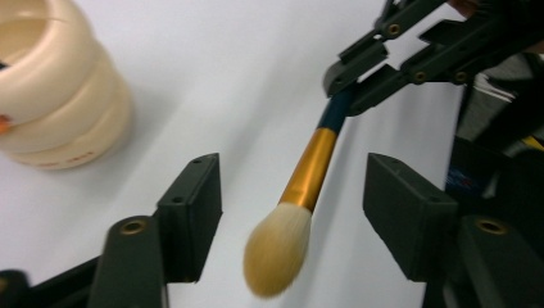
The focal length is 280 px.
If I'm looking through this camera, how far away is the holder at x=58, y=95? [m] 0.160
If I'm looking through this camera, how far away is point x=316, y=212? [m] 0.224
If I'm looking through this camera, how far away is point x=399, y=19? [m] 0.140
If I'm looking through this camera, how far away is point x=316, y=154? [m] 0.117
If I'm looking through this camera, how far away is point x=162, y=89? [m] 0.261
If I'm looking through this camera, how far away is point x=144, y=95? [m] 0.257
